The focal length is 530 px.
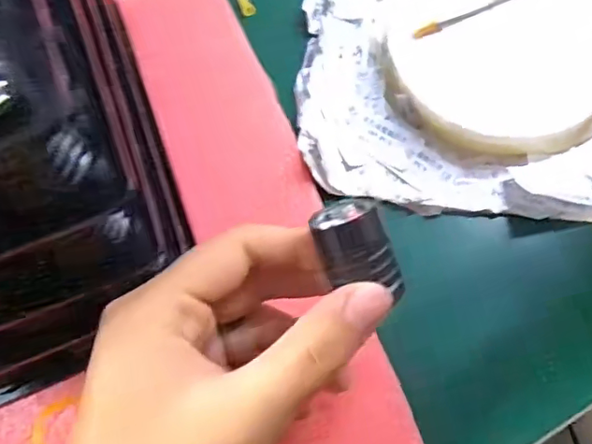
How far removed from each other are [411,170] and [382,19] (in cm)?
10.0

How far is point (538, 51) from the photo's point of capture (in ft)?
0.914

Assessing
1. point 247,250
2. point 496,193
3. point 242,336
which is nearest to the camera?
point 247,250

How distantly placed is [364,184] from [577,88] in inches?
5.13

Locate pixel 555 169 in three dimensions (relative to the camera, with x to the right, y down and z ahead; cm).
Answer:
(12.7, -2.6, 24.6)

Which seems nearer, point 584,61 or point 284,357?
point 284,357

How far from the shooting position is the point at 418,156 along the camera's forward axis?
0.263 metres

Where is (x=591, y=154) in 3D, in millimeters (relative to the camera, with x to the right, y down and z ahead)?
(150, -34, 251)

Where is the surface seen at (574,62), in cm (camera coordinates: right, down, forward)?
(15.6, -9.0, 27.3)

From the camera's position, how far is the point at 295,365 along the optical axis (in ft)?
0.530

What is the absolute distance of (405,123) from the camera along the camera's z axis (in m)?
0.267

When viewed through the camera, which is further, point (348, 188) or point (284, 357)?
point (348, 188)

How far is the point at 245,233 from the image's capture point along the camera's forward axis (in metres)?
0.184

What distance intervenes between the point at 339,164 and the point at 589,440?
1.298 ft

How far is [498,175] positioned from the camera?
25.5 cm

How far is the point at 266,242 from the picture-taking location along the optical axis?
0.602ft

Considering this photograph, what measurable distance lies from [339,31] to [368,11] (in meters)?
0.023

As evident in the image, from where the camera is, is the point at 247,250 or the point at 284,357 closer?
the point at 284,357

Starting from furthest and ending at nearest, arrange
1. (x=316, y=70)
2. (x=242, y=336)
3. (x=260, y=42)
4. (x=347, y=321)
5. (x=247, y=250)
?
(x=260, y=42), (x=316, y=70), (x=242, y=336), (x=247, y=250), (x=347, y=321)

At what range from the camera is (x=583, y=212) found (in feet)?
0.789

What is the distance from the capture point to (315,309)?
0.162m

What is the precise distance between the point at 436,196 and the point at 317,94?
0.278ft

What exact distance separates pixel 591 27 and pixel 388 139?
0.145 metres
